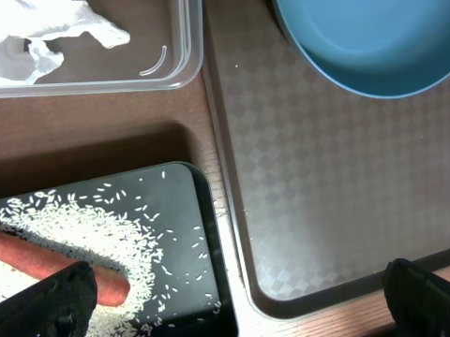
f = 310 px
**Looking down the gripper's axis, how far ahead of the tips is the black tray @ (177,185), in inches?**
Around 6.6in forward.

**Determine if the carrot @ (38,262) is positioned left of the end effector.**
Yes

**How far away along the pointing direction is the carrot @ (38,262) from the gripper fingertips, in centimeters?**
11.4cm.

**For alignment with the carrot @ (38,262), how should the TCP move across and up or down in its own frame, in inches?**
You'd move 6.3in to the left and 4.0in down.

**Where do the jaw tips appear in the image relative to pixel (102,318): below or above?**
The jaw tips appear above pixel (102,318) in the image.

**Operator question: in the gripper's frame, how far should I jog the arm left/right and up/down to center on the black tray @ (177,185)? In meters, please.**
Go 0.053m to the left and 0.061m down.

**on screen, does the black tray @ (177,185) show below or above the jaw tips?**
The black tray @ (177,185) appears above the jaw tips in the image.

